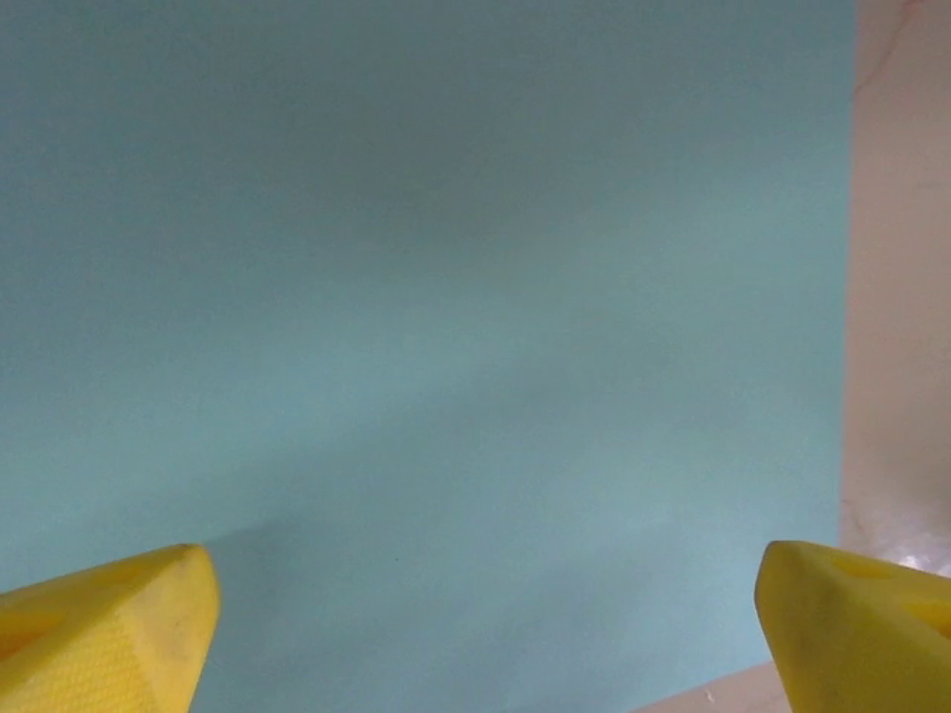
Q: Quick one: in the hand's frame, is the paper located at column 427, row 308 up or down from the tool line, and how far? Use meters. Answer in a sentence.
A: To bring the jaws onto the paper vertically in the wrist view, the gripper should travel 0.029 meters up.
Q: The paper — left of the gripper or not? Yes or no?
A: yes
Q: From this vantage point, how far off is the paper? Use meters. Answer in a sentence.
A: The paper has a depth from the camera of 0.120 meters.
